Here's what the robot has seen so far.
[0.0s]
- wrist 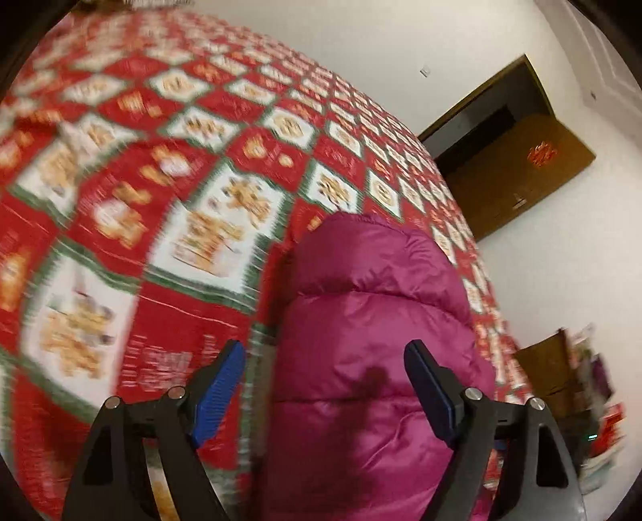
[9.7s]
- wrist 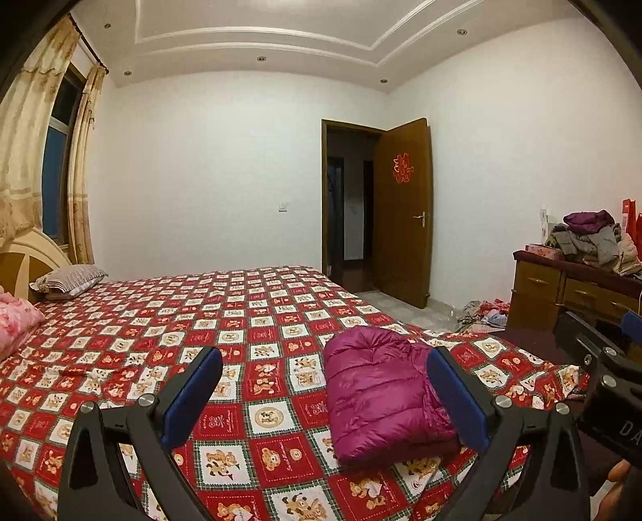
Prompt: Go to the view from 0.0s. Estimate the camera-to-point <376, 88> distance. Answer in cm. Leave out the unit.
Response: 155.4

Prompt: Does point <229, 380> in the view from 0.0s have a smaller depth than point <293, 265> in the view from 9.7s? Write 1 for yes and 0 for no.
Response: 1

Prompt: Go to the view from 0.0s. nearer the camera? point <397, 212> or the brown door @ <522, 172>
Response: point <397, 212>

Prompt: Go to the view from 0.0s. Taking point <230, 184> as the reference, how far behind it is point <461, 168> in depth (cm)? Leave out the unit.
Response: 214.4

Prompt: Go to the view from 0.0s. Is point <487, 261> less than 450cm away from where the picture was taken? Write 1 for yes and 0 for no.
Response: 1

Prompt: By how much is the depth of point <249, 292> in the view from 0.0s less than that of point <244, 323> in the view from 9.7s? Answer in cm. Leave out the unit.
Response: 62.2

